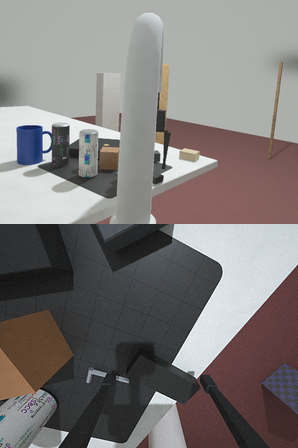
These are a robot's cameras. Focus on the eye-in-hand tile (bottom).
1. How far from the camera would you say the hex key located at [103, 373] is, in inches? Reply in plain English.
The hex key located at [103, 373] appears at a camera distance of 6.2 inches.
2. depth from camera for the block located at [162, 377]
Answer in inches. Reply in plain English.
The camera sees the block located at [162, 377] at a depth of 5.7 inches.
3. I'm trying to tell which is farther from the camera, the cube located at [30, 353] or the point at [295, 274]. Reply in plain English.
In terms of distance to the camera, between the cube located at [30, 353] and the point at [295, 274] the larger belongs to the point at [295, 274].
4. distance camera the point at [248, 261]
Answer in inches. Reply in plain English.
Looking through the camera, the point at [248, 261] is about 4.7 inches away.
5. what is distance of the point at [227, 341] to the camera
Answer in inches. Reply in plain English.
The point at [227, 341] is at a depth of 6.0 inches.
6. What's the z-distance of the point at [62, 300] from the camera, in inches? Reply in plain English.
The depth of the point at [62, 300] is 5.0 inches.
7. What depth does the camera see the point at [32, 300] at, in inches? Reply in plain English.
The distance between the lens and the point at [32, 300] is 5.0 inches.
